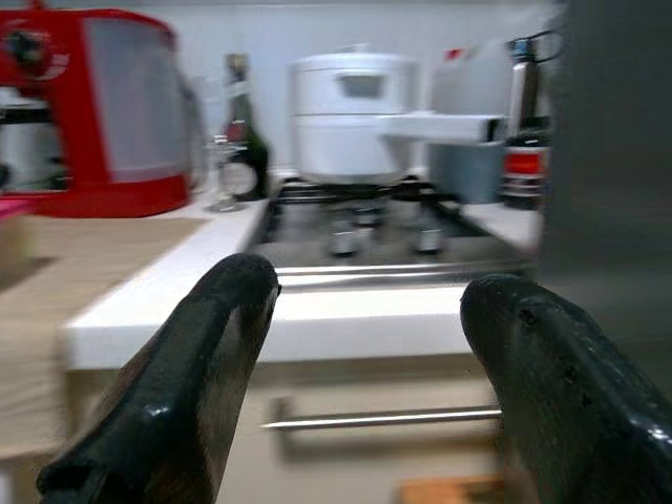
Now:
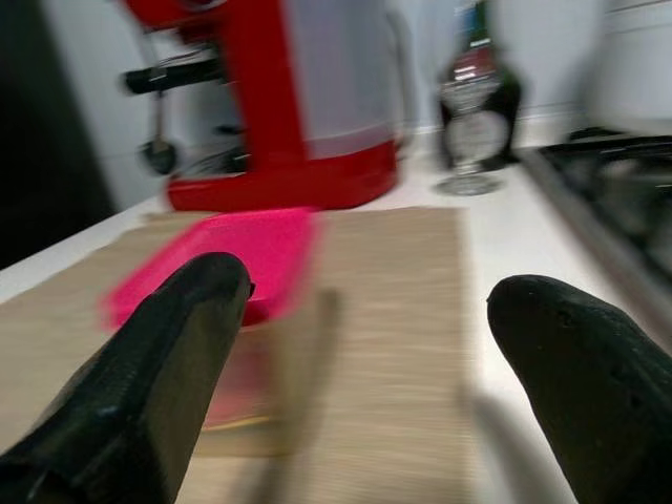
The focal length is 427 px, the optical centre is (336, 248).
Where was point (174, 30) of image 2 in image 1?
[13, 88]
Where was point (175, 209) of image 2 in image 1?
hidden
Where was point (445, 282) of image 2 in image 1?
[168, 245]
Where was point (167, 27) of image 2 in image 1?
[7, 86]
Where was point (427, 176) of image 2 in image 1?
[207, 202]
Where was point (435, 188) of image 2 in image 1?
[206, 208]
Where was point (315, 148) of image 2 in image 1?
[116, 176]
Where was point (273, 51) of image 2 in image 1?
[88, 112]
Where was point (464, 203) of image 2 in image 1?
[214, 217]
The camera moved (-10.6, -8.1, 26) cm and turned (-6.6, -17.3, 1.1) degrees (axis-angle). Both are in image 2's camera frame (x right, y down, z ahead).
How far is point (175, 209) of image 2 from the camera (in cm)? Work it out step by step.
Match in image 1: hidden, so can't triangulate
Estimated depth ≈ 47.4 cm
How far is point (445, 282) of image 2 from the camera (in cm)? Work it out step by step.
Match in image 1: (168, 245)
Lens distortion: small
Corrected for the turn = (168, 245) rotated by (6.6, 17.3, -1.1) degrees = (304, 199)
Shift in x = 304 - 445 = -141 px
Pixels from centre = 304 - 336 = -32 px
Depth = (focal length * move right - pixels from centre * move ahead) / shift = (427 * (-10.6) - (-32) * 26) / (-141) = (-4526.2 - (-832)) / (-141) = -3694.2 / (-141) = 26.2 cm
